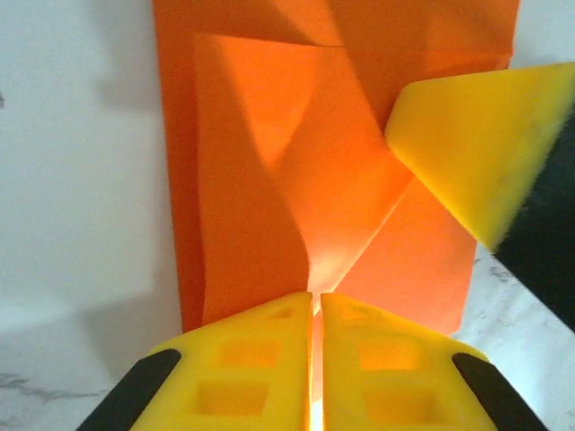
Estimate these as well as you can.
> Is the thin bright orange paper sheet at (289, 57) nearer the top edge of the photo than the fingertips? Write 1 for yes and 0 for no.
1
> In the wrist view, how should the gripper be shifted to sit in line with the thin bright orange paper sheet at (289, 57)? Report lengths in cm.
left: 0.6 and up: 5.9
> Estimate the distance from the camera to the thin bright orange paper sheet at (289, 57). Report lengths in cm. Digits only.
7.5
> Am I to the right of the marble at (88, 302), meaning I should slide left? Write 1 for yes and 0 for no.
1
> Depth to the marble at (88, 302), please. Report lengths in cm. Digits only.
6.9
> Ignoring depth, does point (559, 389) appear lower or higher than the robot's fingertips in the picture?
lower
